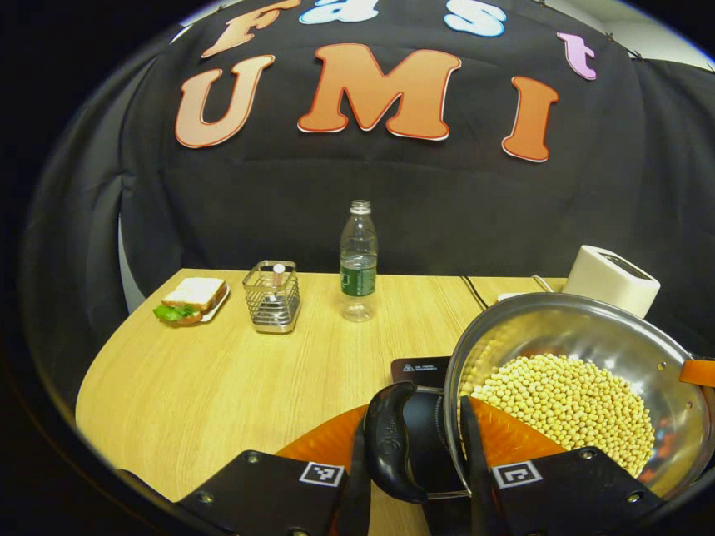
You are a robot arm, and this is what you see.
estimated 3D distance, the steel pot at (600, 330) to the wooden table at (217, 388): 48.4 cm
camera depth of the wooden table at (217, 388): 30.5 cm
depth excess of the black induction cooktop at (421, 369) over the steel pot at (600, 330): 10.9 cm
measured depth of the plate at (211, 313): 45.7 cm
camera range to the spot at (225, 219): 68.8 cm
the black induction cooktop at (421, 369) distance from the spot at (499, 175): 58.7 cm
